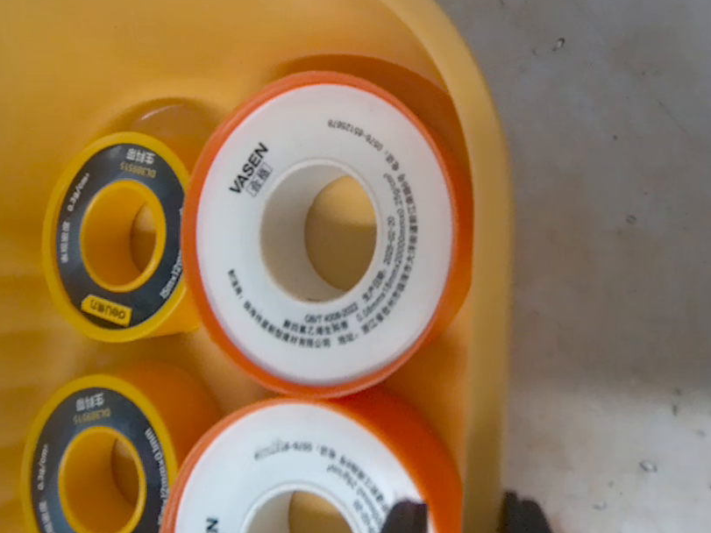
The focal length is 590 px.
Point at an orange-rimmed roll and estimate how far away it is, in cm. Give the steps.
Location: (316, 337)
Edge pixels: (222, 123), (420, 346)
Apparent size = √((420 - 222)² + (346 - 123)²) = 298 px
Actual size ≈ 6.4 cm
Distance = focal length · actual size / apparent size = 590 · 6.4 / 298 = 12.7 cm
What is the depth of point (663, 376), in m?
0.143
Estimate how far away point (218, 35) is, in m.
0.139
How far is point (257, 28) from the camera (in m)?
0.136
